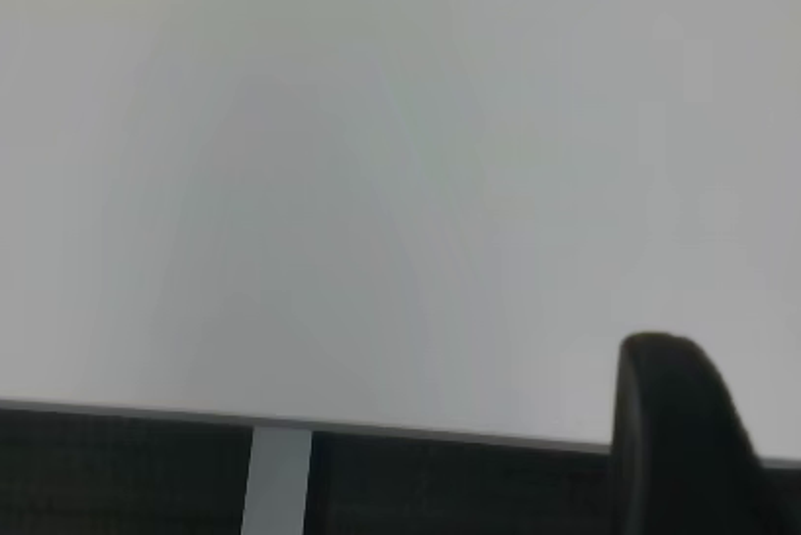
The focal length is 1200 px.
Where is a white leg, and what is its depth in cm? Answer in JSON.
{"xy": [273, 534], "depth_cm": 117.9}
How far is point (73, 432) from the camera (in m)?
1.242
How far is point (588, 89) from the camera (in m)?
0.524
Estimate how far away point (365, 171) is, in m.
0.507
